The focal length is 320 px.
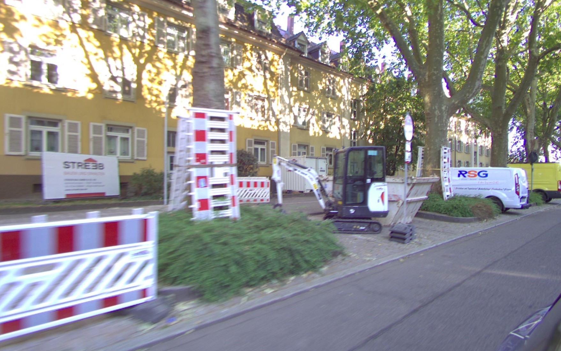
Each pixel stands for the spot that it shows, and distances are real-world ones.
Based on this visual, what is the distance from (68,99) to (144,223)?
11.4m

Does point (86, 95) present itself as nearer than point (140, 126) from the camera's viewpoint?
Yes

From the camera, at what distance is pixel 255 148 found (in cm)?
2167

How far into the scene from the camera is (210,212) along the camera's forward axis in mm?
5698

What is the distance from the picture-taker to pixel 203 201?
18.4 ft

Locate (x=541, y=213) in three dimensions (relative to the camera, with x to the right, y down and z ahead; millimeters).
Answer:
(11139, 1549, 14030)

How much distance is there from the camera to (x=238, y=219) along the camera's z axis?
19.5 ft

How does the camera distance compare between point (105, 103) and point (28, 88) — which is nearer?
point (28, 88)

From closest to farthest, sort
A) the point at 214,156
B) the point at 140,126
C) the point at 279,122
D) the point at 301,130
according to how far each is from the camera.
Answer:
the point at 140,126 < the point at 214,156 < the point at 279,122 < the point at 301,130

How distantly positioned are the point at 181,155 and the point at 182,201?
897 mm

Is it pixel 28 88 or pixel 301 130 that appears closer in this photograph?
pixel 28 88

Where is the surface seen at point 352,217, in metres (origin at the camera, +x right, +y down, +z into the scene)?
(1.98, 1.12, 8.85)

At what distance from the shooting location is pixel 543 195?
19188 millimetres

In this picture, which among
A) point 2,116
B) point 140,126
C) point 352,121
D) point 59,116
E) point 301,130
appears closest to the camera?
point 2,116

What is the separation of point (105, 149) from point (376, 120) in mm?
25397

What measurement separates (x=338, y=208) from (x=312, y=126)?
17.3 metres

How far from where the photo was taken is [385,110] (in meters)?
29.1

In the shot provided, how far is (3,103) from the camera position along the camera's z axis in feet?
40.2

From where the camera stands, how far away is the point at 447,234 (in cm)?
850

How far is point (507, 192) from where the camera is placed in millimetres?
13782

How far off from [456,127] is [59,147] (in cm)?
4846

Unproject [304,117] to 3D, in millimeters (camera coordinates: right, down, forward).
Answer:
(1922, -4491, 25480)

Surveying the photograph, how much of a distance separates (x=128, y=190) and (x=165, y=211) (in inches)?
354
